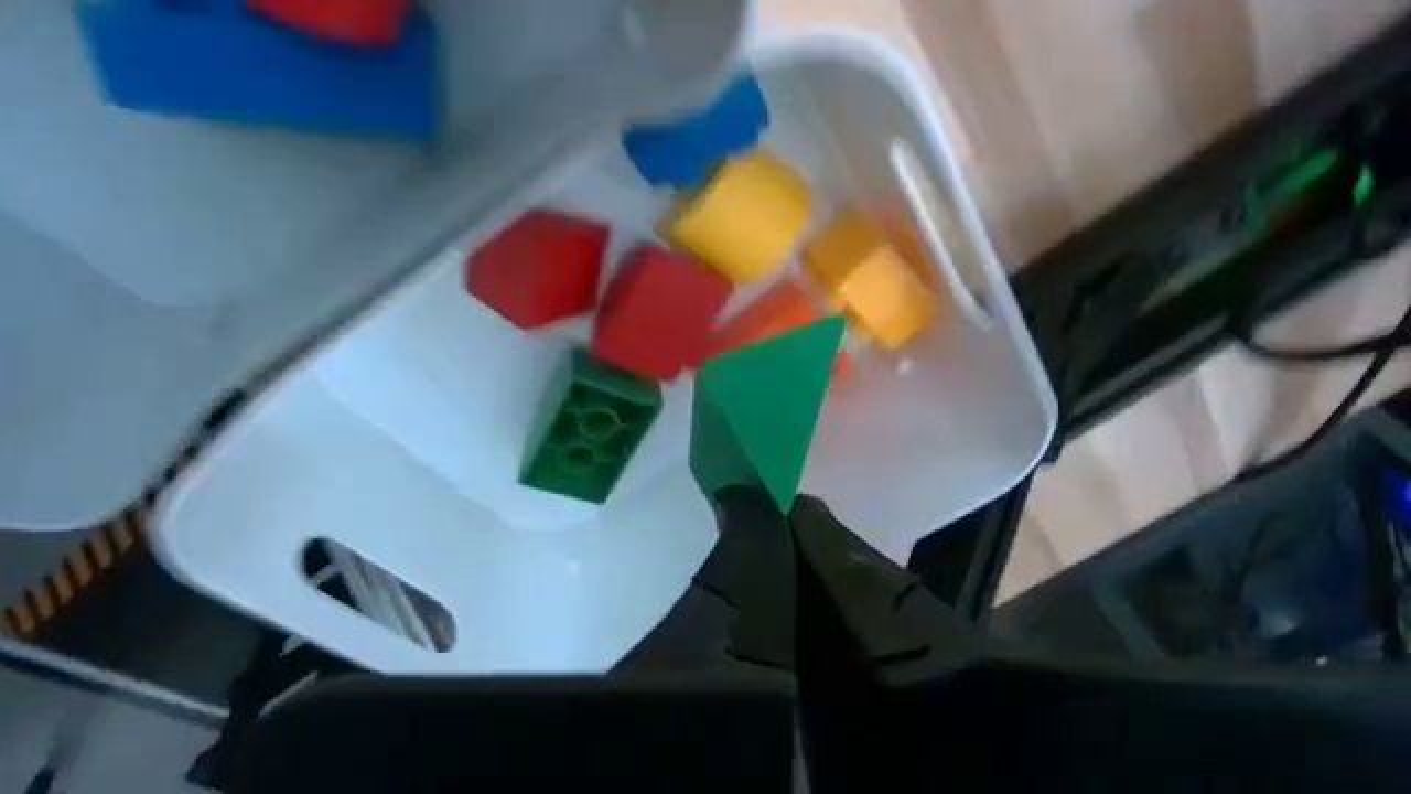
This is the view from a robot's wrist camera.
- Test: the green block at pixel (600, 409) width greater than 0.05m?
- no
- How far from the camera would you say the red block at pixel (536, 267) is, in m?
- 0.205m from the camera.
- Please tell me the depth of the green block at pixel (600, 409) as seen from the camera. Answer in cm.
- Its depth is about 22.3cm.
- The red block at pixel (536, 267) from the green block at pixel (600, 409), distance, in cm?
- Close to 4.7cm.
